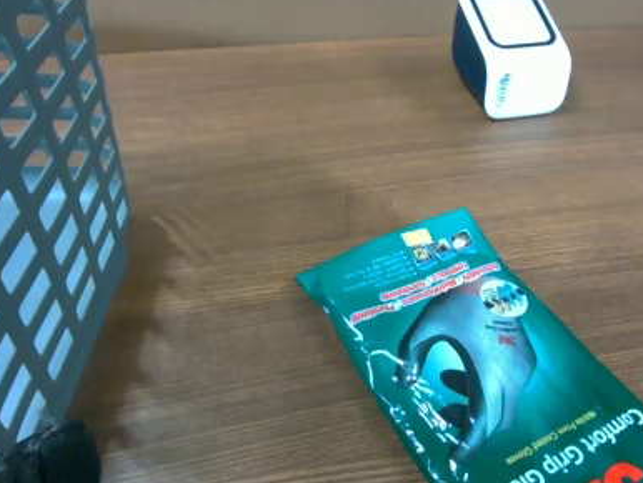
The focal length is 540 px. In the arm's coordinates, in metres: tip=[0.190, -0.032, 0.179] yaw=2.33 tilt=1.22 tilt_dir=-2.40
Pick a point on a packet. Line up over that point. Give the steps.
Packet: pixel (527, 430)
Where the gripper would land: below the image
Offset right in the image ≈ 0.089 m
Offset up in the image ≈ 0.091 m
Image right, in the arm's axes = (cos(yaw), sin(yaw)) = (cos(2.33), sin(2.33)) = (-0.688, 0.725)
Image up, in the arm's axes = (-sin(yaw), cos(yaw)) = (-0.725, -0.688)
Move = offset right · image right + offset up · image up = 0.089 · (-0.688, 0.725) + 0.091 · (-0.725, -0.688) = (-0.127, 0.002) m
New position = tip + move = (0.190, -0.032) + (-0.127, 0.002) = (0.063, -0.030) m
Distance to move = √((-0.127)² + 0.002²) = 0.127 m
Lined up before moving (within 0.02 m)? 0.127 ≥ 0.02, so no
